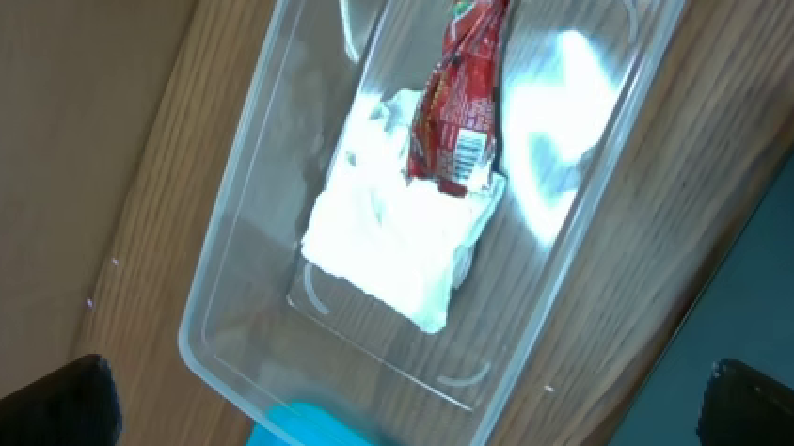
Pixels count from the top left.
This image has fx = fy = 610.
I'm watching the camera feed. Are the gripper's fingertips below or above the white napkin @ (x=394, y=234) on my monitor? Below
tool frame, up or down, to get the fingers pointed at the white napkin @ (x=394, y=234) Down
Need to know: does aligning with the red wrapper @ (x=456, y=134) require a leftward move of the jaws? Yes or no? No
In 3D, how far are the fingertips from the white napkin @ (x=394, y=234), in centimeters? 29.5 centimeters
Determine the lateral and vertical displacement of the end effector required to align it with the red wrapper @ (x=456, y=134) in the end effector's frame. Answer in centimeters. Right 2.7 centimeters; down 5.8 centimeters
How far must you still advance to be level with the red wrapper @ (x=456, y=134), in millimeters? 257 millimeters
